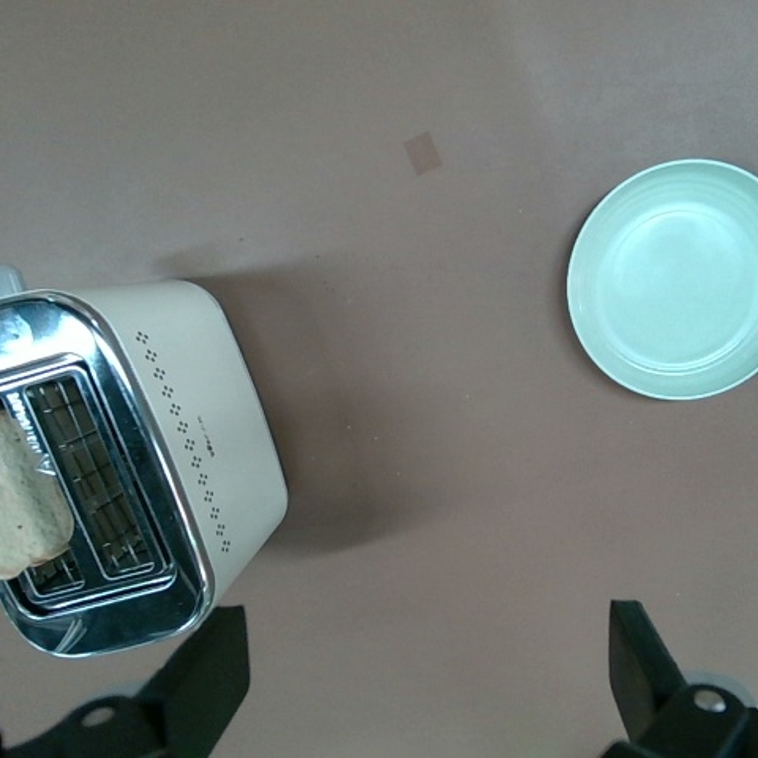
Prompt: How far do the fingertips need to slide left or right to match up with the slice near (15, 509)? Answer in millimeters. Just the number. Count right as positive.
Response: -285

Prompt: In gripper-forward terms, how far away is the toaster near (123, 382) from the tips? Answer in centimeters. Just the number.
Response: 22.2

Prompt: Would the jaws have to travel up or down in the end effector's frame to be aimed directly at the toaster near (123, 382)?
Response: up

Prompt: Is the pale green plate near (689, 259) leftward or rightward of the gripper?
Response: right

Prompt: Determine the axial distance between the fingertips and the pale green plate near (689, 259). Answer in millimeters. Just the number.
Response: 371

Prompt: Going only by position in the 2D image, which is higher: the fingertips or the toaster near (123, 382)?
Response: The toaster near (123, 382).

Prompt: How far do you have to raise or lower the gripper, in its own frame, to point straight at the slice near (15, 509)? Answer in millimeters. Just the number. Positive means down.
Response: 37

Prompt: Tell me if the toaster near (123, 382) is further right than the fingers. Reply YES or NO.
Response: NO.

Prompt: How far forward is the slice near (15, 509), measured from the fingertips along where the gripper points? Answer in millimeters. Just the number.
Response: 225

